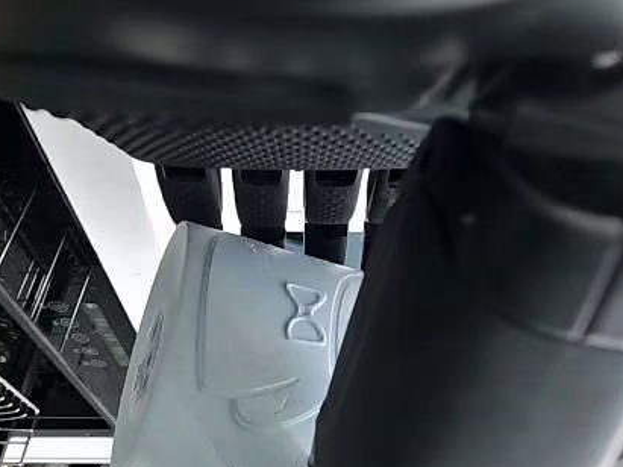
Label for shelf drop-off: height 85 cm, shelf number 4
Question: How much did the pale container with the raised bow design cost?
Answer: The photo can't show that.

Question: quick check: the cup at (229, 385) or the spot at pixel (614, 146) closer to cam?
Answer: spot at pixel (614, 146)

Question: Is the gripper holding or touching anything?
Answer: The black gripper fingers appear to be against a pale container with raised designs on it.

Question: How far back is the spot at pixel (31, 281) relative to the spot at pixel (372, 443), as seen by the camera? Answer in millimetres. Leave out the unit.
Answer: 287

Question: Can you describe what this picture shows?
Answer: A close-up wrist view shows black gripper parts around a pale, whitish container with raised designs, with dark wire racks at the left edge and a bright white area behind.

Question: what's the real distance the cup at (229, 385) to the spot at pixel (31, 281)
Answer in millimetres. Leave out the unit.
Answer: 313

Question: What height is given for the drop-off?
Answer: 85 cm

